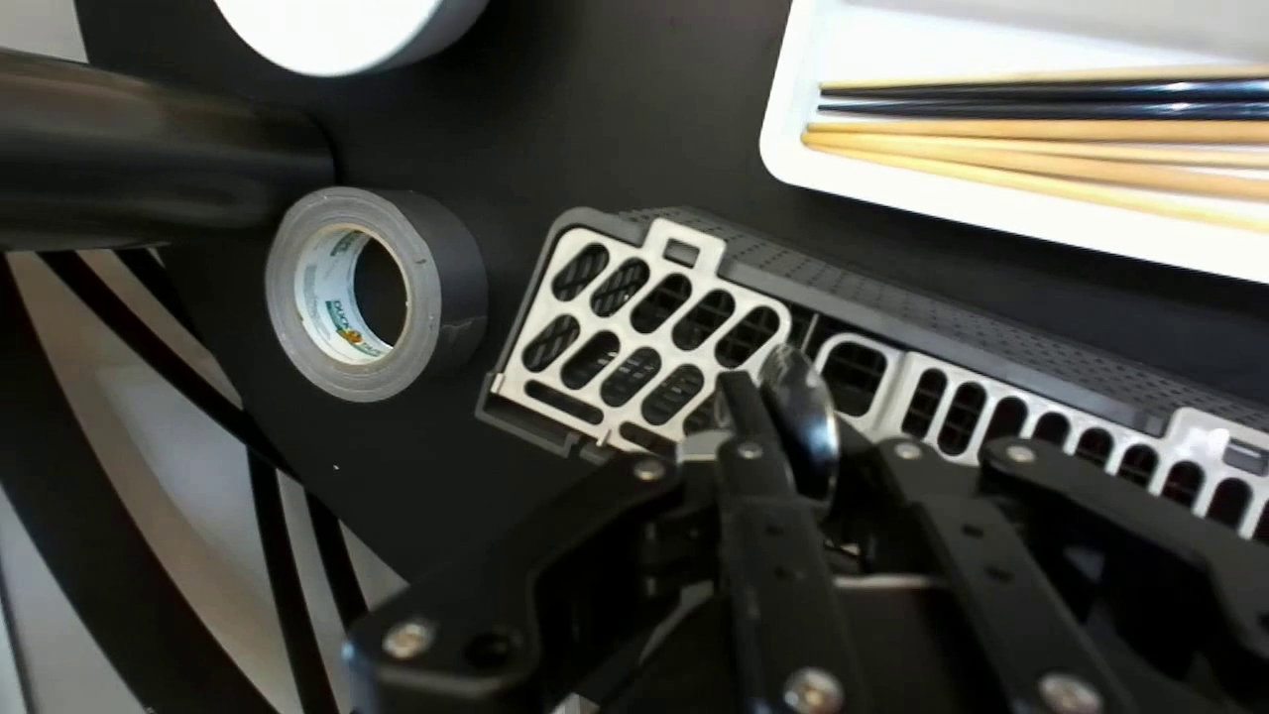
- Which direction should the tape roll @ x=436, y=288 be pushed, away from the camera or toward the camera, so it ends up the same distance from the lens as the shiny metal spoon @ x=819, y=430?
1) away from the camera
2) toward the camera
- 2
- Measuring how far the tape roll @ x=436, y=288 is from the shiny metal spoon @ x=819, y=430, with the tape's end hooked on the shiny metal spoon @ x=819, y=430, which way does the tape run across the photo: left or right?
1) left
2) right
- 1
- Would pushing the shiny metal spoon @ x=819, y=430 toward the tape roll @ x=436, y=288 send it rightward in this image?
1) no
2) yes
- 1
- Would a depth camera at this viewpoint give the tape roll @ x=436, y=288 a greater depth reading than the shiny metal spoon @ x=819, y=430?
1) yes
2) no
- 1
